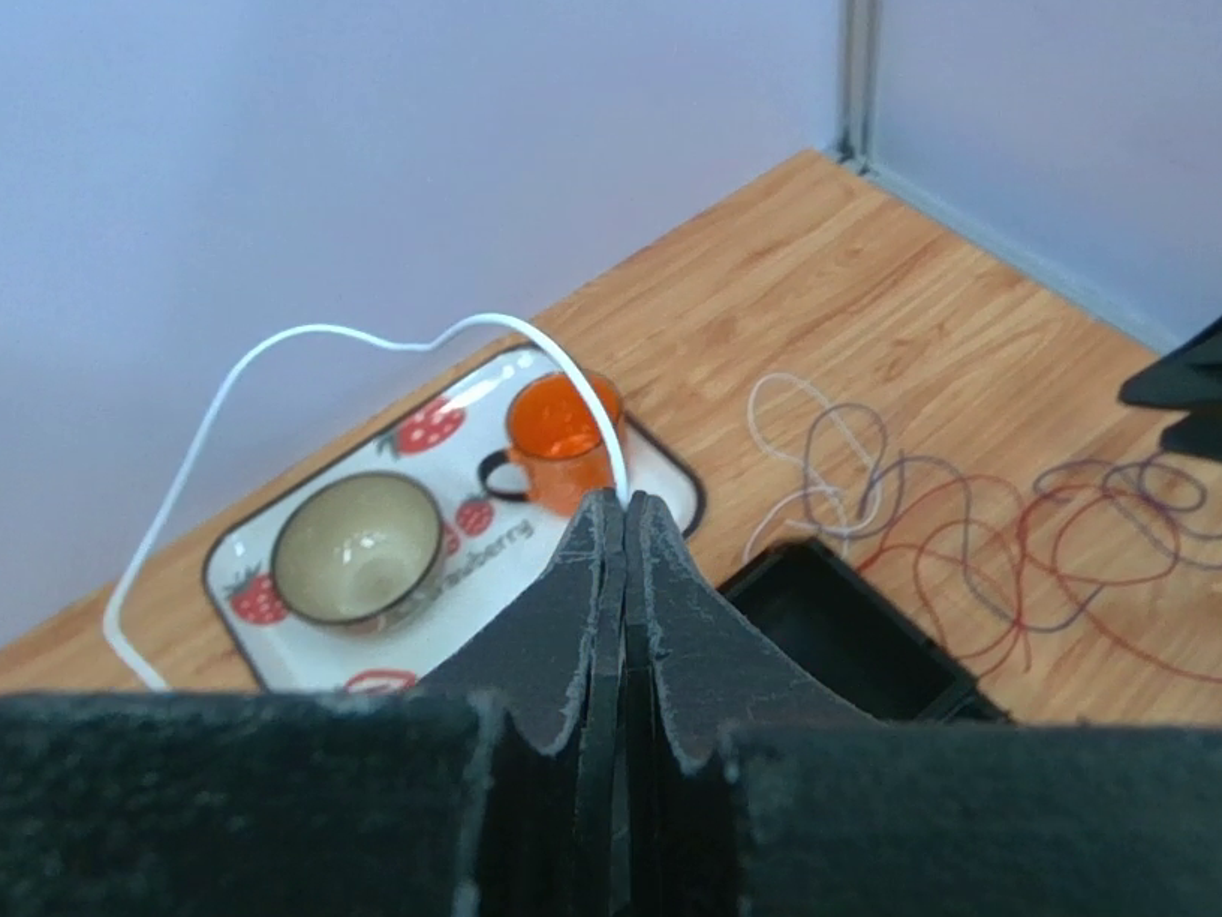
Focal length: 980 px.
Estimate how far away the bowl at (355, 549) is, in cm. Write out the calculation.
Real span ≈ 12.1 cm
Opposite edges: (345, 627), (368, 472)
Span in pixels = √((368 − 345)² + (627 − 472)²) = 157 px
Depth = focal length × real span / span in pixels = 980 × 12.1 / 157 = 75.5 cm
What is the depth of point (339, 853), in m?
0.030
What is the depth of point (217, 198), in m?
0.675
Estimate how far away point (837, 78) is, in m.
1.014
